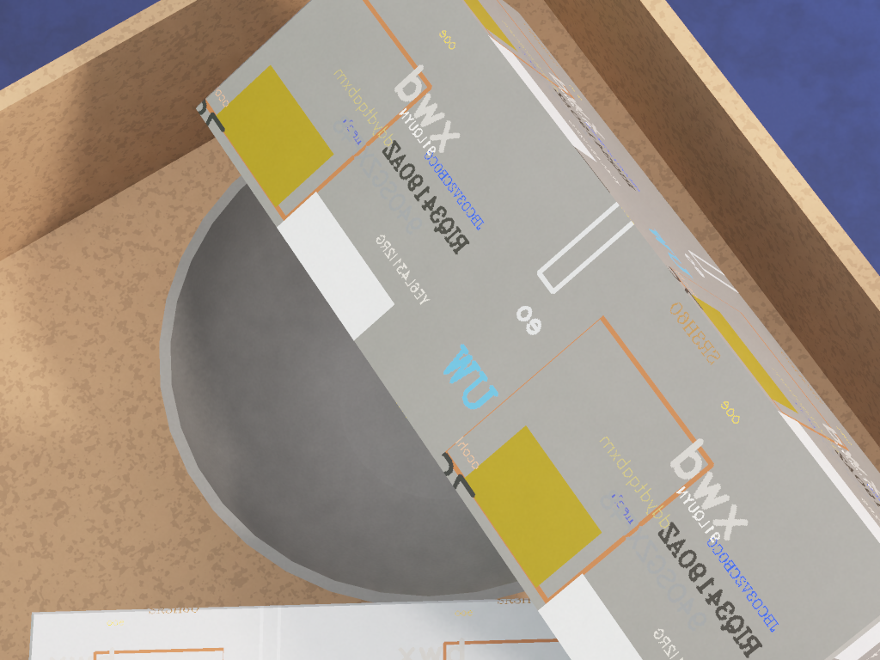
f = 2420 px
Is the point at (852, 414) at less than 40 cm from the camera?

no

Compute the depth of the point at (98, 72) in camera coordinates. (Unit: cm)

65

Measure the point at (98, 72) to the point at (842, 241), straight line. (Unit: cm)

20

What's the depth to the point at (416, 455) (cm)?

67

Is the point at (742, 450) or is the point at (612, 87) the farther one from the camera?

point at (612, 87)

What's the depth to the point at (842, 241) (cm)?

61

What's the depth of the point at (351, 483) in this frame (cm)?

66

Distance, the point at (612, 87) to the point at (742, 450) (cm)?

22

